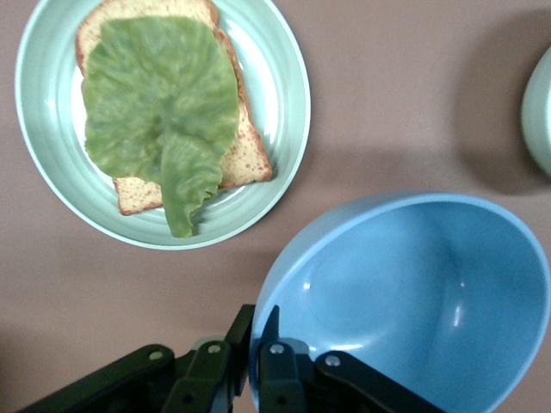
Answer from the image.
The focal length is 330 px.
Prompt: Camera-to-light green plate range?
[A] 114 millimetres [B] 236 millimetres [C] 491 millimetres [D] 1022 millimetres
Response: B

